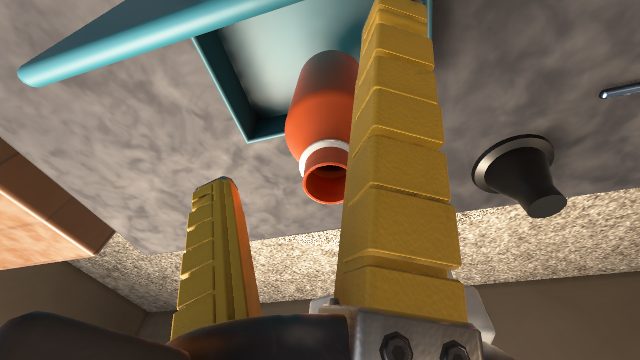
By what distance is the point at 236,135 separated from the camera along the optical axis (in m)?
0.311

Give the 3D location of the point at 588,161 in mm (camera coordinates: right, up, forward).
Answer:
(331, 23, 315)

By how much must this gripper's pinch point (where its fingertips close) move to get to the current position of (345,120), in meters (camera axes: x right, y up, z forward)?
(0.006, 0.021, -0.012)

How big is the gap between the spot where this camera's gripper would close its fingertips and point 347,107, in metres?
0.030

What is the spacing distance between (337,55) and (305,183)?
0.114 metres

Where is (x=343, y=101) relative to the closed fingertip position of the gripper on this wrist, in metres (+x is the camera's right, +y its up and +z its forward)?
(0.005, 0.031, -0.009)

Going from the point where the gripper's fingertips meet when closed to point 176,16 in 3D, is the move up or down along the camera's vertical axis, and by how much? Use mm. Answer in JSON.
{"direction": "up", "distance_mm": 40}

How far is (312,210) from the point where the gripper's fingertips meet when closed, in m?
0.259

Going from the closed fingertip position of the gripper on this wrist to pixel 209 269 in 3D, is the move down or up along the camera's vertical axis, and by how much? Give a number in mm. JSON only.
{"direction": "down", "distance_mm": 43}

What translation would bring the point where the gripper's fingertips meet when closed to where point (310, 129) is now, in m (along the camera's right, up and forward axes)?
(-0.012, 0.016, -0.011)

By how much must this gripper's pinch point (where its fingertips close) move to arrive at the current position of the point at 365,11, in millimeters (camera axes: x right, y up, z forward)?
(31, 134, 76)

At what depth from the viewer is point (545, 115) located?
0.279 meters

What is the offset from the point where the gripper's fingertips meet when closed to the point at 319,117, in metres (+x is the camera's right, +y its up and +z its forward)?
(-0.007, 0.022, -0.011)

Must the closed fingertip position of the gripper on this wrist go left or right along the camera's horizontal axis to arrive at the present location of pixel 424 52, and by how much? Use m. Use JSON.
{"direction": "right", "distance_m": 0.021}

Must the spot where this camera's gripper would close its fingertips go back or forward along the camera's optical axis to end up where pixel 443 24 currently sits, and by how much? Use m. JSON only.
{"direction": "forward", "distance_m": 0.087}

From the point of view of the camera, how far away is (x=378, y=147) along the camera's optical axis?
51 millimetres

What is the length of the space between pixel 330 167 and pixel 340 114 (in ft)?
0.163

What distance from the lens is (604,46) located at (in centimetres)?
23.4

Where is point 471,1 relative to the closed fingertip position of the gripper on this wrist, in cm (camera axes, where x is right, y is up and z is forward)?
(12.1, 14.2, 7.5)

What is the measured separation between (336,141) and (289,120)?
0.124 ft
